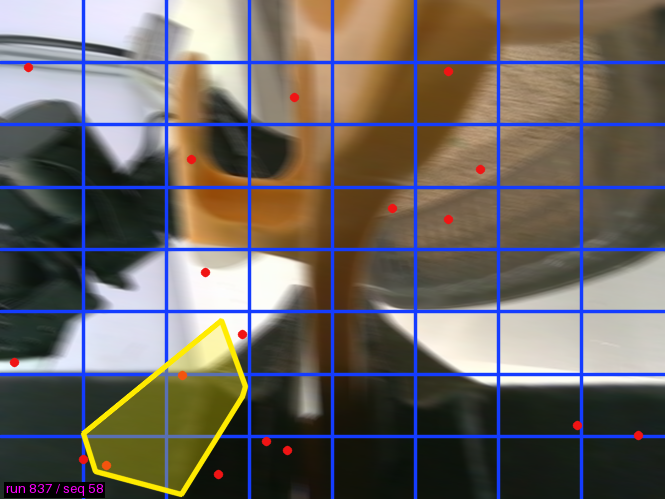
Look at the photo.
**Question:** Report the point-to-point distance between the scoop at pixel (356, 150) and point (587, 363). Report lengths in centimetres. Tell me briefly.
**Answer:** They're about 29.8 cm apart.

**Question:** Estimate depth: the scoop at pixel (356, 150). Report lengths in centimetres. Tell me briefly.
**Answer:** Around 7.0 cm.

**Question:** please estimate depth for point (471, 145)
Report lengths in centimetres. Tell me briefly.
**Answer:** The depth is 32.2 cm.

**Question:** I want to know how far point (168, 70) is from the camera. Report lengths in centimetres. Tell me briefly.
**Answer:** 29.2 cm, roughly.

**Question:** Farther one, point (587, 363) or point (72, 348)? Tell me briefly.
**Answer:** Point (72, 348).

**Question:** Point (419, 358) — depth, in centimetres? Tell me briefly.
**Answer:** It's about 8.9 cm away.

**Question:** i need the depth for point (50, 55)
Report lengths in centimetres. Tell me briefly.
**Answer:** 81.4 cm from the camera.

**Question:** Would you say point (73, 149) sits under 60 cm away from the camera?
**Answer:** yep

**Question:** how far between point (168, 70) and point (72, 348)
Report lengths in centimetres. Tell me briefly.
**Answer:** Just about 72.7 cm.

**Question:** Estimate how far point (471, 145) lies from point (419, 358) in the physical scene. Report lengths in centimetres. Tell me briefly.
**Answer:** It's about 27.0 cm.

